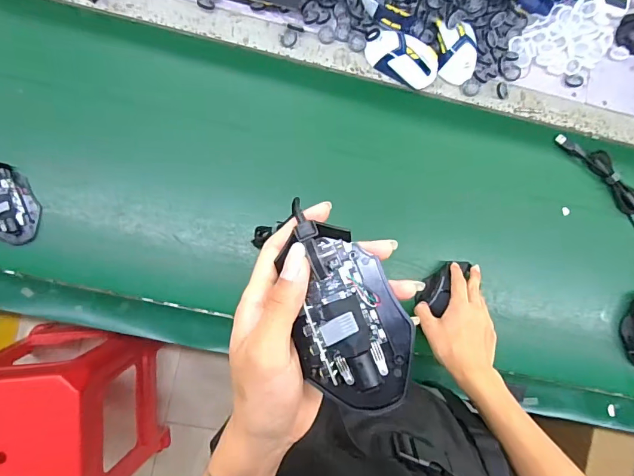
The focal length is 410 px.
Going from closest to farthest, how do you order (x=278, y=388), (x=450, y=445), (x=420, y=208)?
1. (x=278, y=388)
2. (x=450, y=445)
3. (x=420, y=208)

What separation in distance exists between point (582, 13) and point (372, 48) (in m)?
0.364

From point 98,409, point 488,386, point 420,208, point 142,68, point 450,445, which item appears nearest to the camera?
point 450,445

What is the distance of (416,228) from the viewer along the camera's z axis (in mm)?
633

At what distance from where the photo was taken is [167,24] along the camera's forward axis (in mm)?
608

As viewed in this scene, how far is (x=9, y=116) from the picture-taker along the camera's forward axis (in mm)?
555

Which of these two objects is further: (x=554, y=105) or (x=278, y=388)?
(x=554, y=105)

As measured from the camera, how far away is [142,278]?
0.576m

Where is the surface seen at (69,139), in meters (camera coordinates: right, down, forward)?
(-0.345, -0.138, 0.563)

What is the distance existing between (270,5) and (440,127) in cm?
31.9

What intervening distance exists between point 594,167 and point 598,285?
189mm

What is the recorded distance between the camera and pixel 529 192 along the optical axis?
0.655m

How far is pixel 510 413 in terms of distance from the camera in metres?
0.447

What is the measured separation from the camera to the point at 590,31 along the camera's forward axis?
0.673m

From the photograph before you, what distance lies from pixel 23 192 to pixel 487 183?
68.2 centimetres

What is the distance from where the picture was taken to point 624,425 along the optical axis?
627 millimetres

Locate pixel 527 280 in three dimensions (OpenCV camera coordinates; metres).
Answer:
(0.329, 0.065, 0.647)

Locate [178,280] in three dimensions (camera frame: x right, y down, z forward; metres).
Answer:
(-0.197, 0.060, 0.581)

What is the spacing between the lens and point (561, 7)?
0.668 metres

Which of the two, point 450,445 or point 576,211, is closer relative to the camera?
point 450,445

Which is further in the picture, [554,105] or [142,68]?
[554,105]

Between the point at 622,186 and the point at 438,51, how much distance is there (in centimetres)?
36.0

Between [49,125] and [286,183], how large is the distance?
1.108ft
